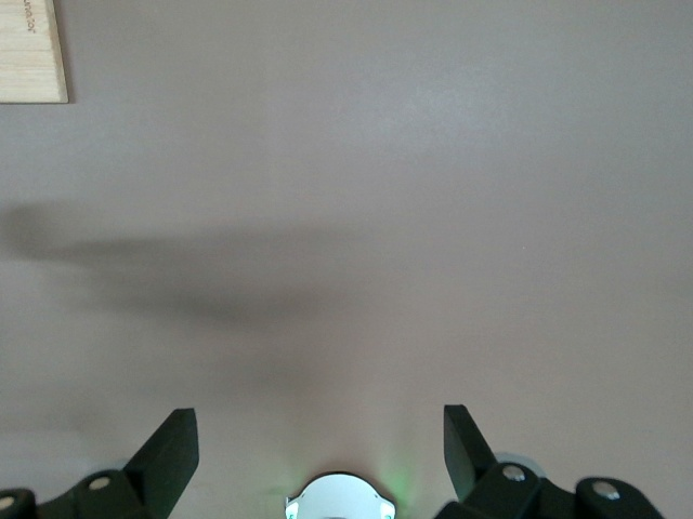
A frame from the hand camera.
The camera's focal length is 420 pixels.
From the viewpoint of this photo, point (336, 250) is 0.623 m away.
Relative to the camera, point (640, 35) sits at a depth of 0.541 m.
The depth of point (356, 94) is 0.570 m.
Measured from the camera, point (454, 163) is 0.588 m away.
